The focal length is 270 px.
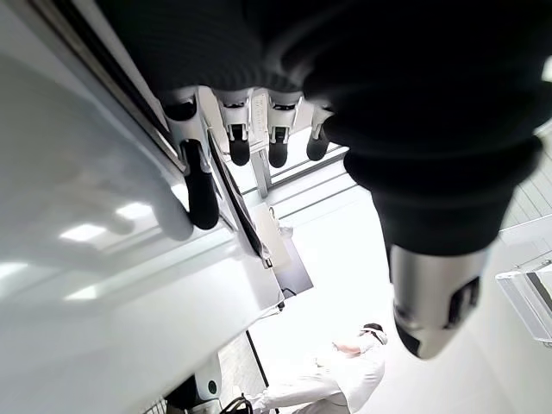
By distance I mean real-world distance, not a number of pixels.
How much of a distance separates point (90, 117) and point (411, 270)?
0.374ft

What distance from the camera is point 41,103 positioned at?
7.6cm

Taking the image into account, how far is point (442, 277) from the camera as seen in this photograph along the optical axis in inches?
2.51

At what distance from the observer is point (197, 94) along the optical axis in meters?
0.112

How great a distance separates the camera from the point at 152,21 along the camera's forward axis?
0.200 ft

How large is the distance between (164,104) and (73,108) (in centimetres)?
3.1

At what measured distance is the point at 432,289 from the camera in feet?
0.220

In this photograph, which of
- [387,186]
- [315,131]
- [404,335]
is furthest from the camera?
[315,131]

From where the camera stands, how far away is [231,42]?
2.53 inches

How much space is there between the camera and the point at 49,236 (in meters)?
0.070

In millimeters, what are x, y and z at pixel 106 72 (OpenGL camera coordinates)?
(-68, 58, -105)

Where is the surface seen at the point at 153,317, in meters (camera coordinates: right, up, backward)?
(-0.049, -0.037, -0.105)

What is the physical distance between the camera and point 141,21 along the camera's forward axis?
0.201ft

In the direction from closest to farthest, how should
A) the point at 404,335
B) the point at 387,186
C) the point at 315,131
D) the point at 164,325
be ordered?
the point at 387,186
the point at 404,335
the point at 164,325
the point at 315,131

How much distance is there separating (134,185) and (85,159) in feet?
0.083

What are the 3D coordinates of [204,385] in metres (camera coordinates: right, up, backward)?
(-0.110, -0.234, -0.391)

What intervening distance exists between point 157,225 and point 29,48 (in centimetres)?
7.2

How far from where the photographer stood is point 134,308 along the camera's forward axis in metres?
0.095

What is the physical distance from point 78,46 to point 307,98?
86 millimetres

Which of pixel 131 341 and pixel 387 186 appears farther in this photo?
pixel 131 341

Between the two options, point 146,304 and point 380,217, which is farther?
point 146,304

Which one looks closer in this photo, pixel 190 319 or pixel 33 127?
pixel 33 127

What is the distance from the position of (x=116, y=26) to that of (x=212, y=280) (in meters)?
0.150
